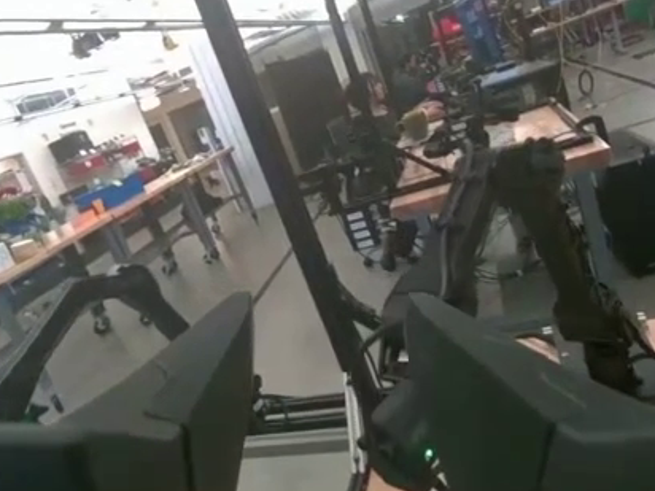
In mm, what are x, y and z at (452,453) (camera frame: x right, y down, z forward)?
(20, 34, 87)

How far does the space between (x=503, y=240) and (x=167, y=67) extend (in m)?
3.604

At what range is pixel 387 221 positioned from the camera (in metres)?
2.278

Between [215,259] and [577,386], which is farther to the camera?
[215,259]

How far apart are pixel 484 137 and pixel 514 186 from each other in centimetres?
156.5

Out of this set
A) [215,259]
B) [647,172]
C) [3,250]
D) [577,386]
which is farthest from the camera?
[215,259]

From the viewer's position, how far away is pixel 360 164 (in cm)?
241.2

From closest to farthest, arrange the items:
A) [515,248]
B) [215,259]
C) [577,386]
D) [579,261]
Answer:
[577,386]
[579,261]
[515,248]
[215,259]

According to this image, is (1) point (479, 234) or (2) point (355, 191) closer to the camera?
(1) point (479, 234)

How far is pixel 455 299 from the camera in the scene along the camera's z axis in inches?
18.66

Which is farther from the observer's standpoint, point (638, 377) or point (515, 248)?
point (515, 248)

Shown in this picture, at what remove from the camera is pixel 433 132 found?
7.662 ft

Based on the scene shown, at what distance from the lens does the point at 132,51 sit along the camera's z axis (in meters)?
4.743

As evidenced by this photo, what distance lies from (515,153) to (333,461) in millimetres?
554

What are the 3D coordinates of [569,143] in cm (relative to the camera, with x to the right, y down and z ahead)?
(84.6, -35.9, 189.8)

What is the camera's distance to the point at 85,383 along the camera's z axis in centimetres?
349.6

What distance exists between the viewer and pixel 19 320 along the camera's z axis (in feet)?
11.050

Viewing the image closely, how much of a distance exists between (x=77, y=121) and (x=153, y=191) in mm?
1017

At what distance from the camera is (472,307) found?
487 mm

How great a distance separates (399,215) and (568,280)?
137.8 centimetres

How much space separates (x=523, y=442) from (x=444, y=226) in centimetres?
48.3

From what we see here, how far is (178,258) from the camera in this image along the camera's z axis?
16.666 ft

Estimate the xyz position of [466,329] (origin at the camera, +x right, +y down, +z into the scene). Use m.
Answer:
(0.024, 0.014, 0.092)
